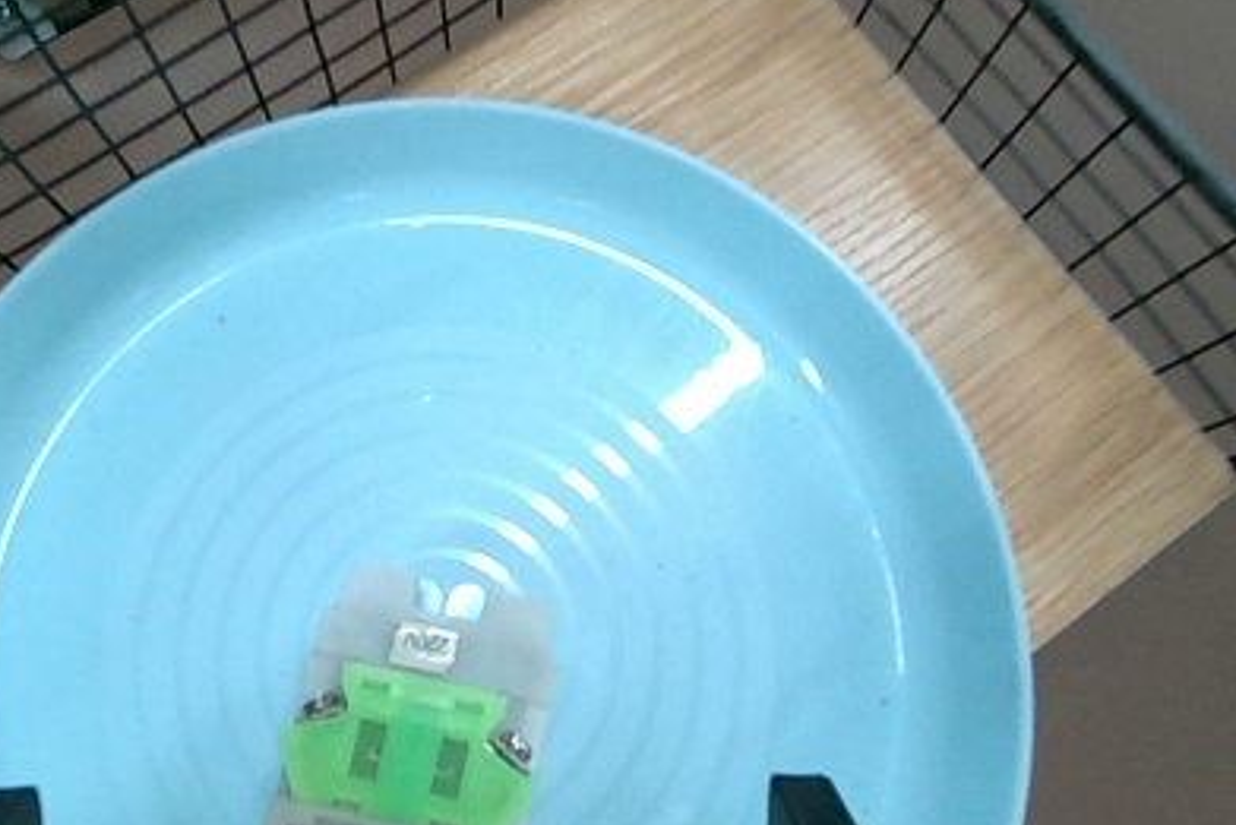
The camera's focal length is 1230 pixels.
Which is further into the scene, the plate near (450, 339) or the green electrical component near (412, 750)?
the plate
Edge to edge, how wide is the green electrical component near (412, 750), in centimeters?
2 cm
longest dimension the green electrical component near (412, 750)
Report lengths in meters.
0.04 m
